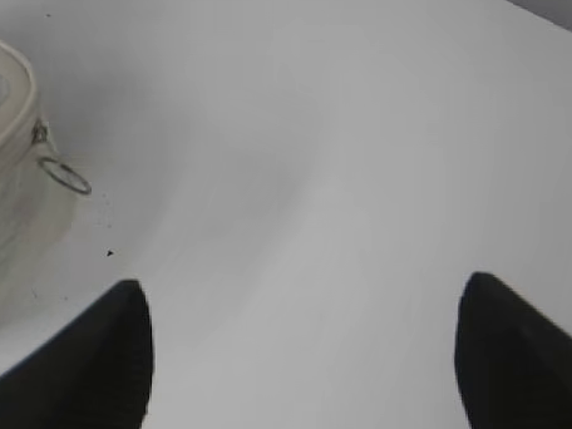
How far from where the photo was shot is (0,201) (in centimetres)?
29.1

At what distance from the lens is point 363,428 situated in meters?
0.354

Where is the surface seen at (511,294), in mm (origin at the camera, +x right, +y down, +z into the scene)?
(40, 14, 107)

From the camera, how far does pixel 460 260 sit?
402 mm

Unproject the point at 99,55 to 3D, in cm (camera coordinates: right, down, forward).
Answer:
(-12.8, -10.9, 42.9)

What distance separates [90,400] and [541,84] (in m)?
0.457

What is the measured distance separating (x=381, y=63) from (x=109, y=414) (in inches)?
15.71

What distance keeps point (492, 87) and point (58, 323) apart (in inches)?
13.49

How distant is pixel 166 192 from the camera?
39.5 cm

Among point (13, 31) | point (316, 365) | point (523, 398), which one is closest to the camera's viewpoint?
point (523, 398)

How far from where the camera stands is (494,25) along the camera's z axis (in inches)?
19.17

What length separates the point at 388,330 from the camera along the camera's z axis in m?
0.378

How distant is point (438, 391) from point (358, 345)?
0.179ft

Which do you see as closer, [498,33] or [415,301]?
[415,301]

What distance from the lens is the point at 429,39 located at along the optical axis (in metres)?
0.473

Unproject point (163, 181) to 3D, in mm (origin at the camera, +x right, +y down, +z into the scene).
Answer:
(-78, -21, 398)

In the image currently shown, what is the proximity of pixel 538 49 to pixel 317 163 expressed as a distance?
215mm

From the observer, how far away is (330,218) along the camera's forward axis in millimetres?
402

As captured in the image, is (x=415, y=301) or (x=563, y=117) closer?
(x=415, y=301)

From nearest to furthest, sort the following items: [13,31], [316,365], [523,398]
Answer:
[523,398] < [316,365] < [13,31]

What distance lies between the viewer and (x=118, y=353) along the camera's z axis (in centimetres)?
10.3

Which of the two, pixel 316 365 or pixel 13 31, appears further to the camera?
pixel 13 31

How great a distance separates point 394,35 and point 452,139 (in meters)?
0.097
